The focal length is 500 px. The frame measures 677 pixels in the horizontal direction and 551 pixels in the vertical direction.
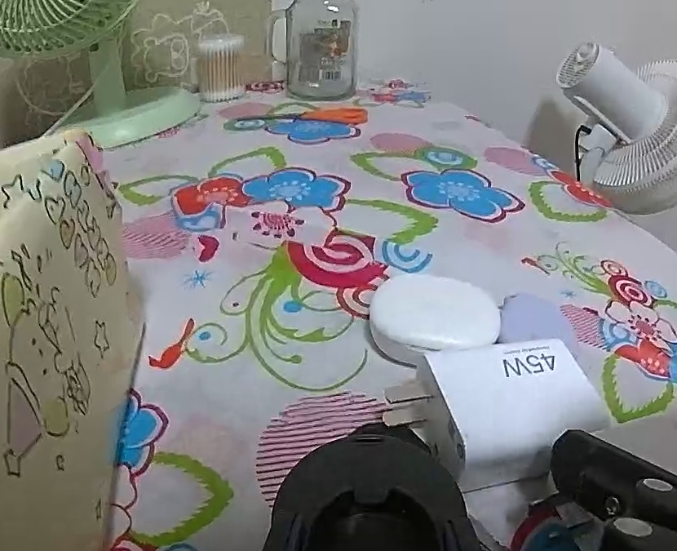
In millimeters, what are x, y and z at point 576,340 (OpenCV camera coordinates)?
(106, 25, 205)

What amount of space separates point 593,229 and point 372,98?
32.4 cm

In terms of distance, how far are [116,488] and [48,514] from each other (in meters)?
0.06

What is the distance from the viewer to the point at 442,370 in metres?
0.16

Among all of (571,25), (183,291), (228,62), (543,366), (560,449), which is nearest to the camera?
(560,449)

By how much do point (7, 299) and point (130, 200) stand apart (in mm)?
259

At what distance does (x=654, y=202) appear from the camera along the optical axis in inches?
25.30

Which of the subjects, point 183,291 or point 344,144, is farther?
point 344,144

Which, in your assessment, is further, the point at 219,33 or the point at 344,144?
the point at 219,33

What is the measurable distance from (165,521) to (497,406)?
0.11 m

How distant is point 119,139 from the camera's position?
1.493 ft

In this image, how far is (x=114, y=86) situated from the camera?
1.580 ft

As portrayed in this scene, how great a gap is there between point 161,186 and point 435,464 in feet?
1.01

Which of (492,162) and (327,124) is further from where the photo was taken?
(327,124)

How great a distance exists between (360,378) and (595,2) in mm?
860

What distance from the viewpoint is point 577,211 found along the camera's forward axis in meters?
0.33

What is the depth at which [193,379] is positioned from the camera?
194mm

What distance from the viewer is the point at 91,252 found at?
0.520 ft

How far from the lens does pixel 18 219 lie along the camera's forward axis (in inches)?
4.36

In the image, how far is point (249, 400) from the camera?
0.19 meters

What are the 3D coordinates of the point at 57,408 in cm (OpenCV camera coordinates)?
(-7.6, 3.1, 11.5)

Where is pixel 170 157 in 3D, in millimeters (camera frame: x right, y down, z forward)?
(-142, -107, 407)

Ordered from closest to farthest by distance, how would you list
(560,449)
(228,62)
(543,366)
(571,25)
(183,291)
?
1. (560,449)
2. (543,366)
3. (183,291)
4. (228,62)
5. (571,25)
